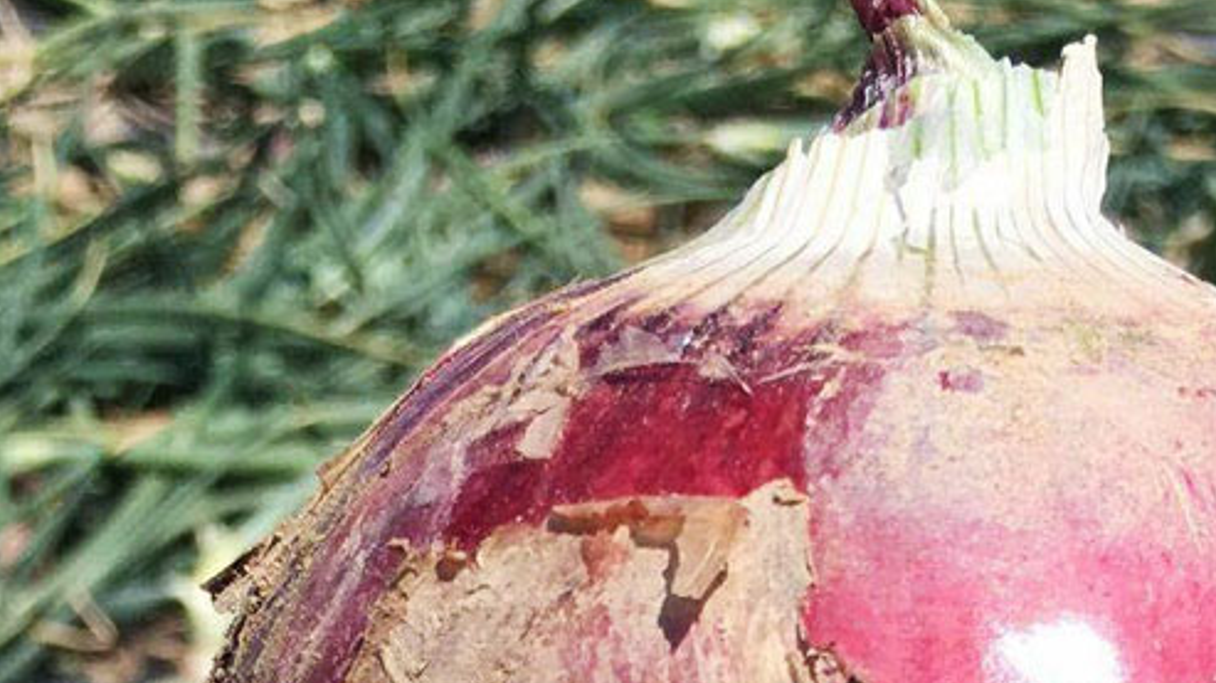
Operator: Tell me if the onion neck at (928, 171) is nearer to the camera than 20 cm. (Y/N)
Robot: N
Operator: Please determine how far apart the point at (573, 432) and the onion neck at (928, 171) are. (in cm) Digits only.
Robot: 3.4
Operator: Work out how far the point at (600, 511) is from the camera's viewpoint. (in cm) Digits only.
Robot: 22.0
